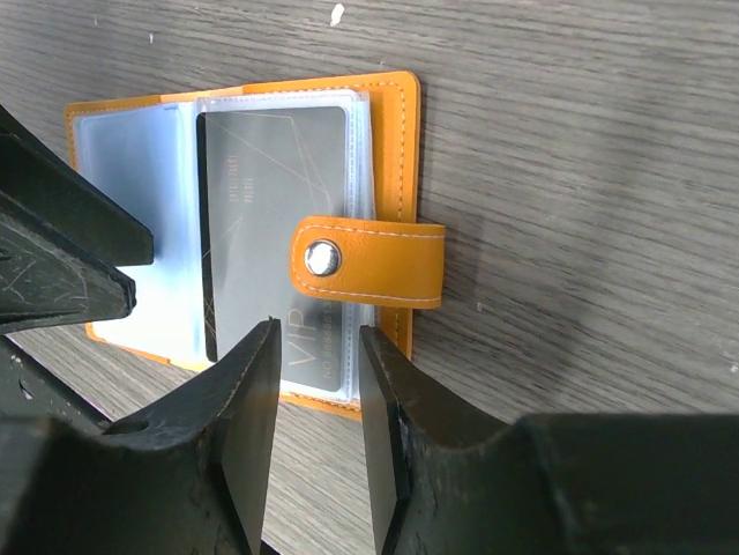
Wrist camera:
Prompt: The spot at column 136, row 370 is further than the spot at column 150, row 276 by how much?
Response: around 3 centimetres

Prompt: Estimate the distance from the camera to the spot at column 178, row 342.
Response: around 18 centimetres

Prompt: What's the depth of the spot at column 262, row 35 in this frame?
Response: around 16 centimetres

Prompt: how far is the spot at column 150, row 276 from the spot at column 581, row 211 in real life
Response: around 15 centimetres

Prompt: Range to the spot at column 509, row 212?
Response: around 13 centimetres

